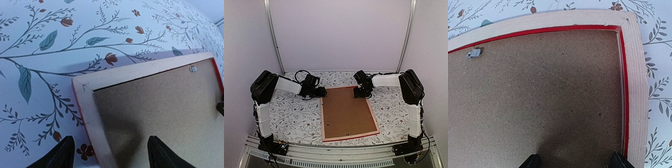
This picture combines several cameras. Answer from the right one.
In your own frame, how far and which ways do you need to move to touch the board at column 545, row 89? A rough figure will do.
1 inch left, 2 inches up and 1 inch forward.

